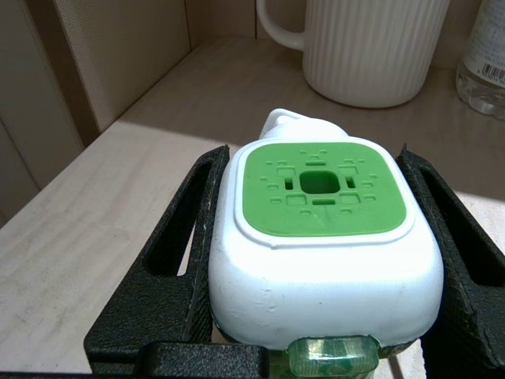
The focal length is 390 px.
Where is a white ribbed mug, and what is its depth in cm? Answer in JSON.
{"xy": [378, 0], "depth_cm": 21.1}
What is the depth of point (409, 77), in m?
0.25
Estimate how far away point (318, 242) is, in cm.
7.2
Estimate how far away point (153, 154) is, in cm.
21.9
